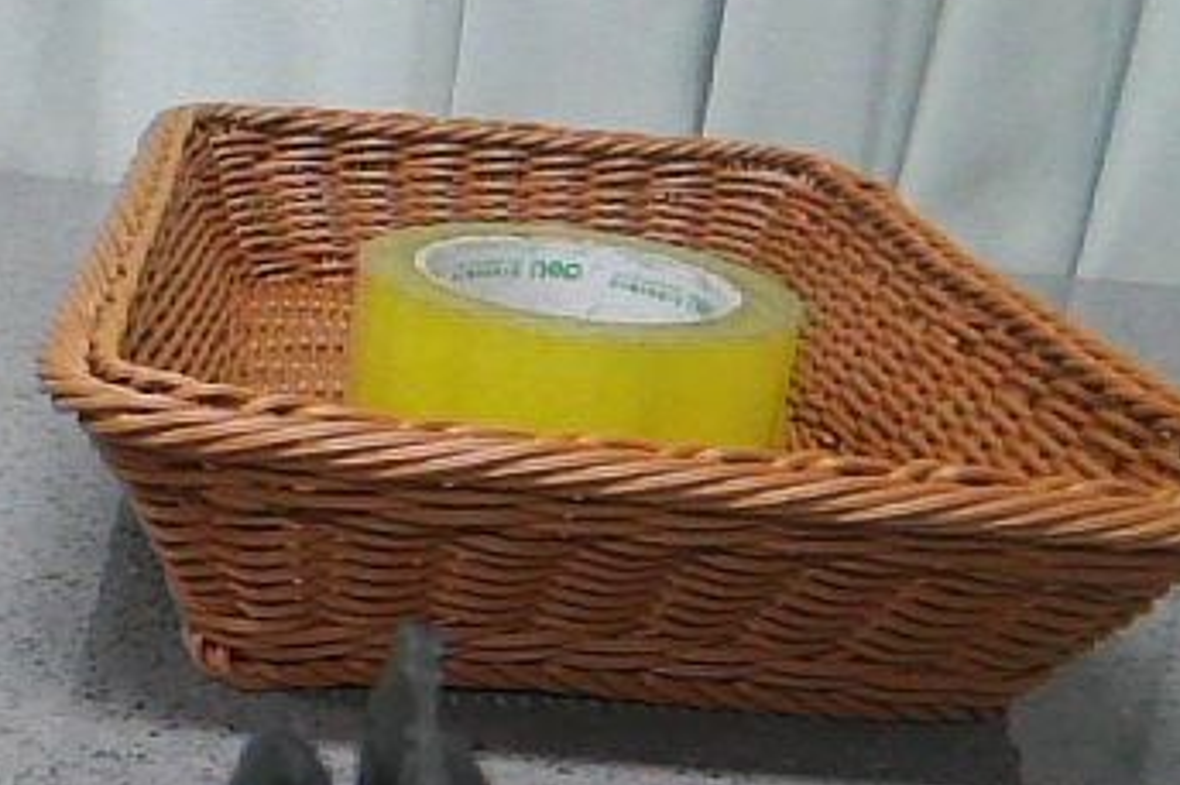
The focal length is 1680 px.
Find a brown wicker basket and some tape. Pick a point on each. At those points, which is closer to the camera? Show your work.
Brown wicker basket: pixel (993, 488), depth ≈ 29.8 cm
Tape: pixel (543, 327), depth ≈ 37.3 cm
Compare the depths: 29.8 < 37.3
Closer: brown wicker basket
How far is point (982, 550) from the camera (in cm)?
30.2
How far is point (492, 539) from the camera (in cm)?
30.2
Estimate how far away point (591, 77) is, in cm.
75.8
